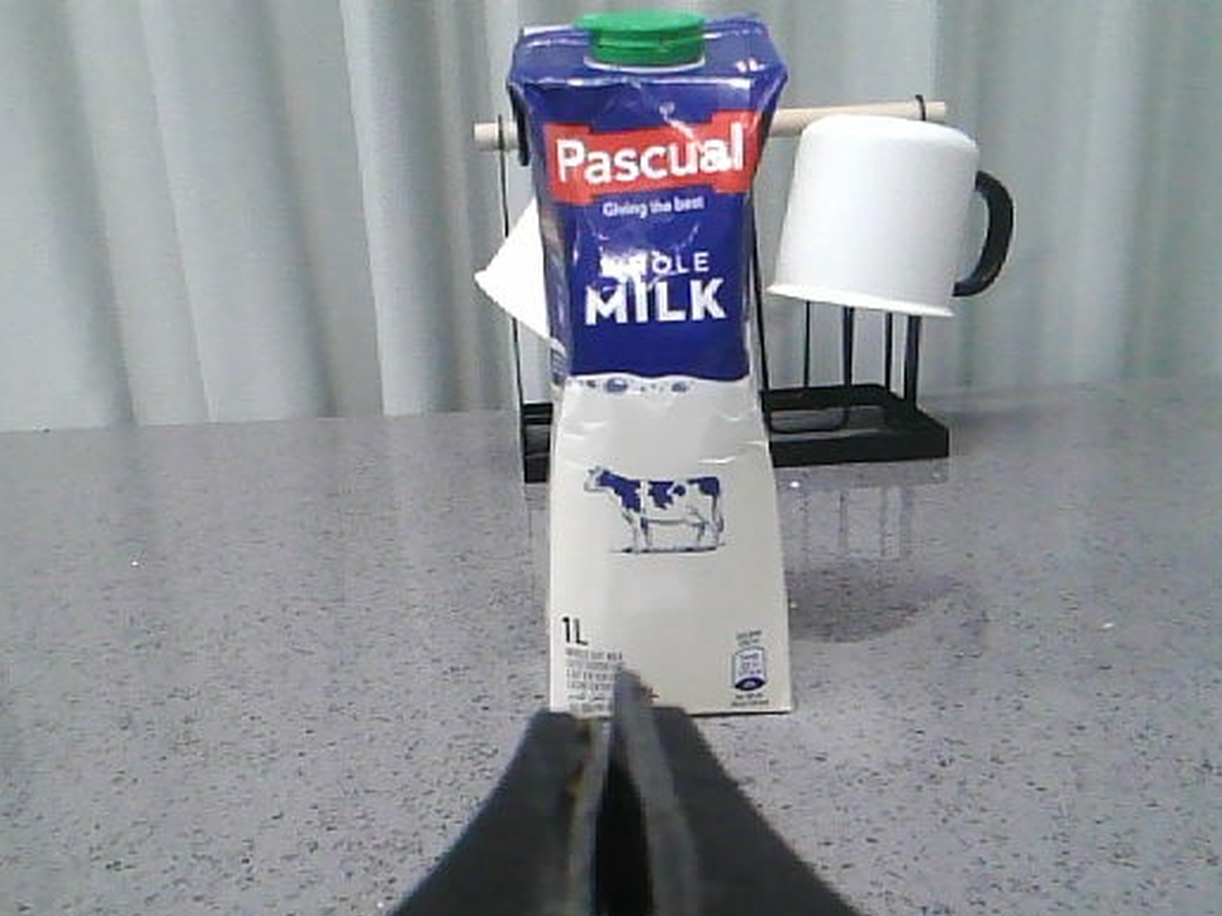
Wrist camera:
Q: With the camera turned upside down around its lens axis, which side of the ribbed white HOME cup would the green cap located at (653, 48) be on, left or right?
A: right
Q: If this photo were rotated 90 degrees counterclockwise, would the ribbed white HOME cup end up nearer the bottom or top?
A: top
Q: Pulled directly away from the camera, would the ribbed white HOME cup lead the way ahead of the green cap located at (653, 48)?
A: yes
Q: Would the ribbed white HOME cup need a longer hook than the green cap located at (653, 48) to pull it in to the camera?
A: yes
